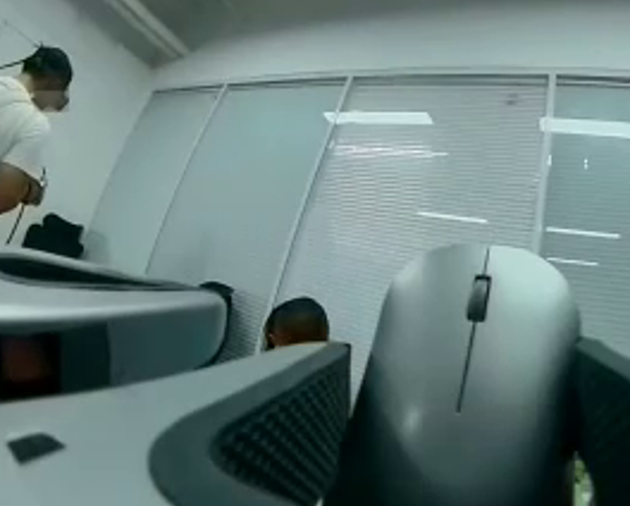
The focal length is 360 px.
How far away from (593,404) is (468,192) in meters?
1.333

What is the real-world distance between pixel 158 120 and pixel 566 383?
3.107 m

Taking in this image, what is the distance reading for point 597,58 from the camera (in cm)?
100.9

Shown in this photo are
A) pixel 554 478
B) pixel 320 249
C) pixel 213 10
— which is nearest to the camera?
pixel 554 478

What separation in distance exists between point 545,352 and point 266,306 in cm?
166.8

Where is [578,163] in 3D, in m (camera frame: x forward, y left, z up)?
(1.030, -0.939, 0.300)

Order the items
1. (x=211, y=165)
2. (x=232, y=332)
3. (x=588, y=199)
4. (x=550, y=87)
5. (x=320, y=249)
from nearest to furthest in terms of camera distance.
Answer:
(x=588, y=199) → (x=550, y=87) → (x=320, y=249) → (x=232, y=332) → (x=211, y=165)

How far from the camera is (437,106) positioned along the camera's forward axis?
4.679 feet

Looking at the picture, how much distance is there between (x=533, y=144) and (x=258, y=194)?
134.0 cm

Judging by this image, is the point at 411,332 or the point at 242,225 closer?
the point at 411,332

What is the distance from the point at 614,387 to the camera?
59 millimetres

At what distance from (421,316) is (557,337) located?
3.7 cm

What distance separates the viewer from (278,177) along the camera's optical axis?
1.853 meters

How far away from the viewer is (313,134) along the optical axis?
1790 mm

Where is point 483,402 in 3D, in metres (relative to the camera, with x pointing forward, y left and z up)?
(0.077, -0.036, -0.036)

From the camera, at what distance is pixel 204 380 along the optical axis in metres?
0.075

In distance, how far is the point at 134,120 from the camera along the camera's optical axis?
2.977 metres

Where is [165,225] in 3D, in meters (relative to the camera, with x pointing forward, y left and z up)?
(2.290, 0.905, 0.141)

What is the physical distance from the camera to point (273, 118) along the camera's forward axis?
199.4cm

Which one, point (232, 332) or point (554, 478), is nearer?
point (554, 478)

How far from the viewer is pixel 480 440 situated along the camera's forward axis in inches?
2.92

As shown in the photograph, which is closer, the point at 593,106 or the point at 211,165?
the point at 593,106

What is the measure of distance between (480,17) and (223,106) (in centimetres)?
167.1
